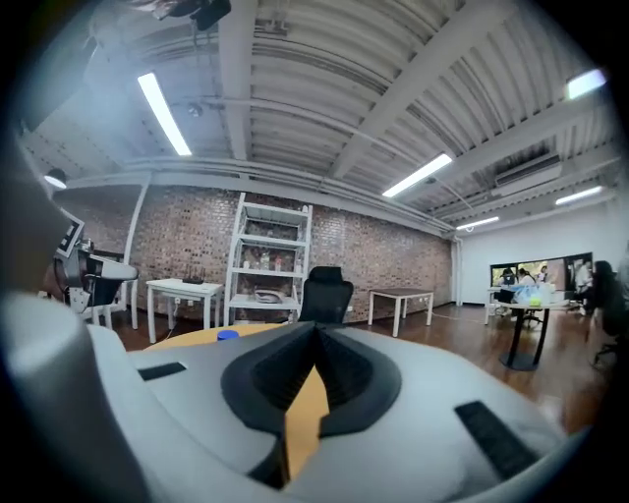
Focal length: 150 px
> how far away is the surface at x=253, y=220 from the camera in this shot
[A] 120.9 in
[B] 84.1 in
B
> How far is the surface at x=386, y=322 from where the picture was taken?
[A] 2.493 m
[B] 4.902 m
A
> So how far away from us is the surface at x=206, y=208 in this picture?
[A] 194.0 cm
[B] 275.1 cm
A
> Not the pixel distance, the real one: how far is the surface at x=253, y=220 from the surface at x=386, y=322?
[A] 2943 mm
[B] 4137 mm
A
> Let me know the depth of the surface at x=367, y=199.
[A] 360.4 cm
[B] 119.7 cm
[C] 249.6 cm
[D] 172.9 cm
C
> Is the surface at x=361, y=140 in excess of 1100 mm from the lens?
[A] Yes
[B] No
A
